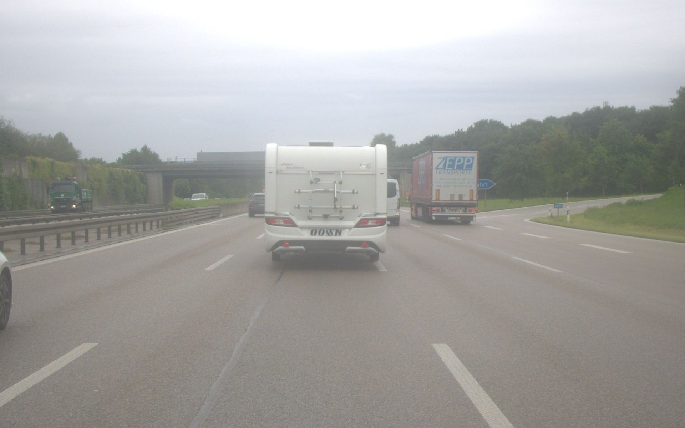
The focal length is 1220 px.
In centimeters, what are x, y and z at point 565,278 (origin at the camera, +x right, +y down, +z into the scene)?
(415, 125, 2254)

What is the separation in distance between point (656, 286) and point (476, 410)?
12.3 m

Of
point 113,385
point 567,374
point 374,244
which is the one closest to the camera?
point 113,385

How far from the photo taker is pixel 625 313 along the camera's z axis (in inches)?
625

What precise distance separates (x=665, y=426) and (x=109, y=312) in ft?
29.9

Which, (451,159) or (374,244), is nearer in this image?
(374,244)

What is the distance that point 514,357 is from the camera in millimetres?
11501

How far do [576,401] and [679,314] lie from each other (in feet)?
23.8

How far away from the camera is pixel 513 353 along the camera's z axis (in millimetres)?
11789

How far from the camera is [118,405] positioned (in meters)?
8.81

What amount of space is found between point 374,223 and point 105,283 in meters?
5.53

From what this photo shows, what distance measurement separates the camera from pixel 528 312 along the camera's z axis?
1591cm

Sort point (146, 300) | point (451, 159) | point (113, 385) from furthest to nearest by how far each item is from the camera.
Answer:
point (451, 159), point (146, 300), point (113, 385)

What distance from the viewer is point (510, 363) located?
11.0m

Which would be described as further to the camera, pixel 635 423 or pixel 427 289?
pixel 427 289

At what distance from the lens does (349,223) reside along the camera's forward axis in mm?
23084

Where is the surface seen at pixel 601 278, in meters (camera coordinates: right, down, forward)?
(4.76, 1.25, 22.27)

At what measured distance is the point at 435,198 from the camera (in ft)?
227

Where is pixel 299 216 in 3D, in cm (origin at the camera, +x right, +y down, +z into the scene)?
(-77, 13, 2306)

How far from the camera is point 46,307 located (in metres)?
16.0

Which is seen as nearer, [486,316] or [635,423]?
[635,423]

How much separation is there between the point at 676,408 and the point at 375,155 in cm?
1464

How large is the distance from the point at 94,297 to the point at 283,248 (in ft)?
19.5
